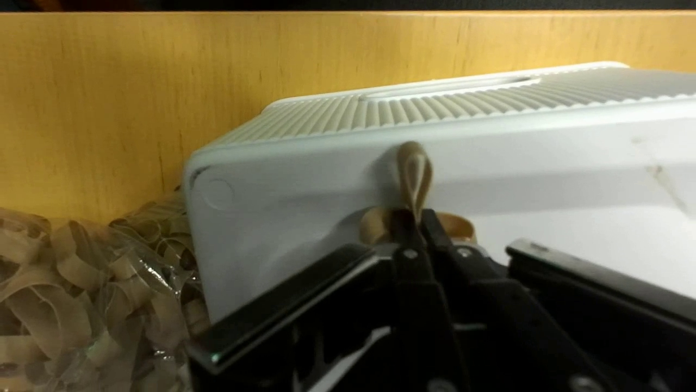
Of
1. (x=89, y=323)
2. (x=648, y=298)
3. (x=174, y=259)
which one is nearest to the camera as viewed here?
(x=648, y=298)

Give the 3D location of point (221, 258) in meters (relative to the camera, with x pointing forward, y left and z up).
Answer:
(0.181, 0.057, -0.028)

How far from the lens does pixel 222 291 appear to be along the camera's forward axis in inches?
7.37

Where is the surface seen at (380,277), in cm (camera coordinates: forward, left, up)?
(12.1, -1.0, -2.5)

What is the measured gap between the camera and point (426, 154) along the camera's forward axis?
0.15 metres

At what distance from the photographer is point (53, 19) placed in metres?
0.32

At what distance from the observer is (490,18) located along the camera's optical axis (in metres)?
0.29

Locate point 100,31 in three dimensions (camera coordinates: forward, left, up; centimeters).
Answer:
(31.9, 19.7, 13.2)

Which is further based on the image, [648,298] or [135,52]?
[135,52]

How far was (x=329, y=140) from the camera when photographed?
0.526 ft

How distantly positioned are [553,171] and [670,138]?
4.2 centimetres

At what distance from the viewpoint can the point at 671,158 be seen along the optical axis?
15.3 centimetres

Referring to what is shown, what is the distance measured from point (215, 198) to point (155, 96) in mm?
207

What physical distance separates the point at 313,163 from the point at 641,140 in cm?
12.6

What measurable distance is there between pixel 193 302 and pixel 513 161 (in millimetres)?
200

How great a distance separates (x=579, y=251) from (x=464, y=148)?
0.07 meters

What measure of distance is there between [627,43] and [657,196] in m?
0.18

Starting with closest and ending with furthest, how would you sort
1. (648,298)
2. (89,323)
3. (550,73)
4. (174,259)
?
(648,298), (89,323), (174,259), (550,73)

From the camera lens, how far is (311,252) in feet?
0.58

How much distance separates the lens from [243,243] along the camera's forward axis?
0.583ft

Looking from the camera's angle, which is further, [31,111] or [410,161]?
[31,111]

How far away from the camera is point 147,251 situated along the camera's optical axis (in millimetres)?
239

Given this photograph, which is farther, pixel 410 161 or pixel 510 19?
pixel 510 19
